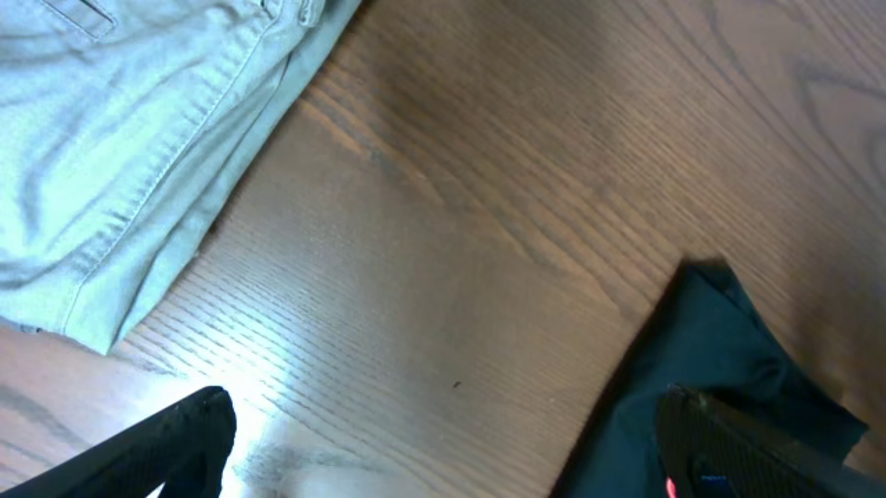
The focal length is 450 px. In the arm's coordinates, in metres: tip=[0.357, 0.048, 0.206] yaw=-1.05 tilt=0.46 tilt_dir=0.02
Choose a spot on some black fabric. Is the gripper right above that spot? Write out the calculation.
Black fabric: at (706, 346)
Where the gripper would land: (370, 281)
Gap right in the picture: about 0.263 m
Gap up in the picture: about -0.056 m
Picture right, in the arm's axes = (cos(yaw), sin(yaw)) = (cos(-1.05), sin(-1.05)) = (0.498, -0.867)
Picture up, in the arm's axes = (-sin(yaw), cos(yaw)) = (0.867, 0.498)
Move = gap right * picture right + gap up * picture up = 0.263 * (0.498, -0.867) + (-0.056) * (0.867, 0.498) = (0.082, -0.256) m
Goal = tip + move = (0.357, 0.048) + (0.082, -0.256) = (0.439, -0.208) m
Distance to move = sqrt(0.082^2 + (-0.256)^2) = 0.269 m
Lined up (within 0.02 m)? 0.269 >= 0.02, so no
